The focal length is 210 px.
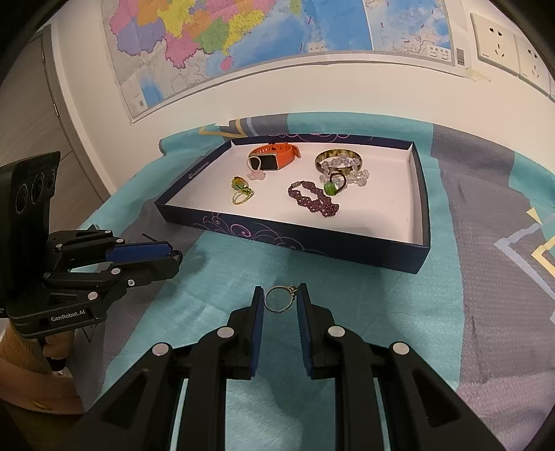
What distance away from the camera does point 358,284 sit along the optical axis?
5.71 inches

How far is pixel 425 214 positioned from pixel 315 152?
0.629ft

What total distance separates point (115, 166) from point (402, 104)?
1293mm

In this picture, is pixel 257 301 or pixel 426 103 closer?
pixel 257 301

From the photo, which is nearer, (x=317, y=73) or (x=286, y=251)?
(x=286, y=251)

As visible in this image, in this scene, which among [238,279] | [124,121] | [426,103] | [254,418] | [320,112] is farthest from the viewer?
[124,121]

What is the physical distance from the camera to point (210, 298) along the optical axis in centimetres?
16.4

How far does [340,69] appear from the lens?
0.251 metres

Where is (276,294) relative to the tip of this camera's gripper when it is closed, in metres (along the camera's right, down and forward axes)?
(-0.003, 0.004, 0.026)

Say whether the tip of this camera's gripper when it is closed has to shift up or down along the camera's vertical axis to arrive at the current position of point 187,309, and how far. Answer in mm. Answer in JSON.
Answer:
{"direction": "down", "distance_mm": 22}

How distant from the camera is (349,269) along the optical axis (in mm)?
155

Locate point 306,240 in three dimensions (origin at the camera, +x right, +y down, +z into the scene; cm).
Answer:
(2.1, 0.0, 16.2)

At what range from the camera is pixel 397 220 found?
17.5cm

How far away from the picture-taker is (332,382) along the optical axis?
0.103 m

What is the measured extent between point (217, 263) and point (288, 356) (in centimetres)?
10.7

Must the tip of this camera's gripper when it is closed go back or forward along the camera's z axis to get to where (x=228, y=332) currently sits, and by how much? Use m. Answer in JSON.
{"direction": "back", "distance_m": 0.051}

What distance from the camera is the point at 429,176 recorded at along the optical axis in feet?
0.679

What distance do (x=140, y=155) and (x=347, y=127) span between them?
0.795m

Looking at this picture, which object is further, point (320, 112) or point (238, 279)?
point (320, 112)

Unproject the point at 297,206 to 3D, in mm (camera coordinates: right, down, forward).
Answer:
(19, -34, 217)

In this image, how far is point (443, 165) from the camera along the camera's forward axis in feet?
0.680

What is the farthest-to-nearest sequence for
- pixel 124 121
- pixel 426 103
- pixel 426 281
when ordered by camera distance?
pixel 124 121, pixel 426 103, pixel 426 281

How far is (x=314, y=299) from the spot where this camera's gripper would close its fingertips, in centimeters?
2.9

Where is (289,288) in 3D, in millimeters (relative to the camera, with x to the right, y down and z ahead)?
(8, 36, 156)

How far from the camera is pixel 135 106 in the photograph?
490 millimetres

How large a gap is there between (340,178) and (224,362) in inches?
7.87

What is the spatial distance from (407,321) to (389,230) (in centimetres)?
8.4
